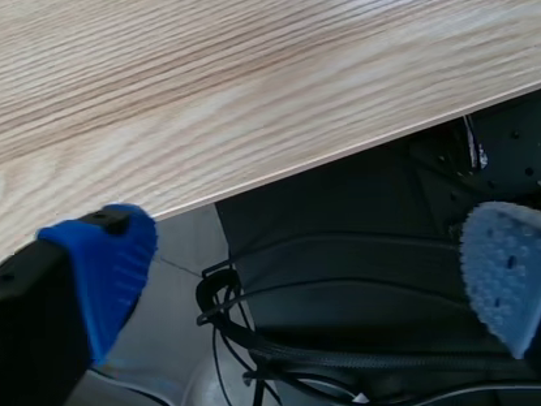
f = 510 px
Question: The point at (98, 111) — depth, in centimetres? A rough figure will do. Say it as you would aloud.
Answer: eighteen centimetres

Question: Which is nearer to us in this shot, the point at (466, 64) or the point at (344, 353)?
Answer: the point at (466, 64)

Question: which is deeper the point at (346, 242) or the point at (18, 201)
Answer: the point at (346, 242)

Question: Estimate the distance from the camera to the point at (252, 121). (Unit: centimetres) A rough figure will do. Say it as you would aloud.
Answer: eighteen centimetres

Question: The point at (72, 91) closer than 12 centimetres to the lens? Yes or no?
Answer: no

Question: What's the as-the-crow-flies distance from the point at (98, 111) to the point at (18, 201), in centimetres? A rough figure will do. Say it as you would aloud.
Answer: four centimetres

